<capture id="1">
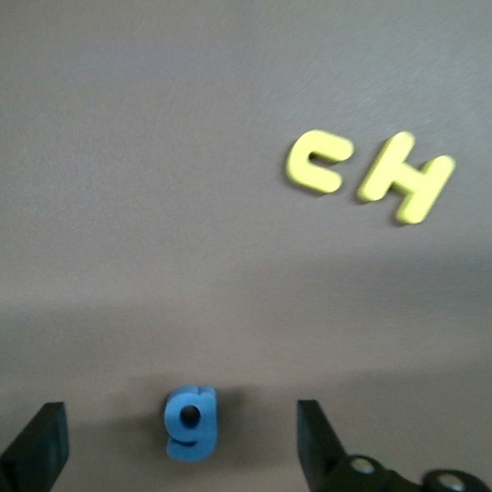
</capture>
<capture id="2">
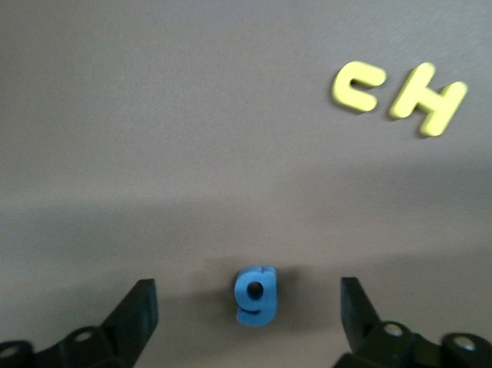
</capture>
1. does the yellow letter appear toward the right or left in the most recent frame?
Right.
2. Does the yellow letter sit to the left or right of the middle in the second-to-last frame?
Right.
